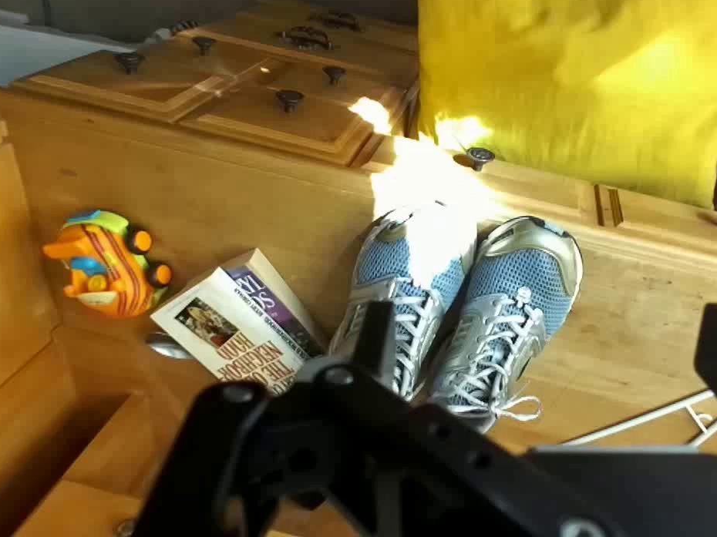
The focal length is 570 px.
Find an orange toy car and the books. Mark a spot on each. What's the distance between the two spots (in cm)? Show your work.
Orange toy car: at (105, 263), depth ≈ 57.9 cm
Books: at (240, 322), depth ≈ 59.7 cm
Gap across the image ≈ 14.6 cm
Depth gap = 59.7 - 57.9 = 1.8 cm
Distance = sqrt(gap across the image^2 + depth gap^2) = sqrt(14.6^2 + 1.8^2) = 14.7 cm
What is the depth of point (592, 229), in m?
0.534
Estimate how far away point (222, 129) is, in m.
0.573
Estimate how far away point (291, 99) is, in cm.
61.9
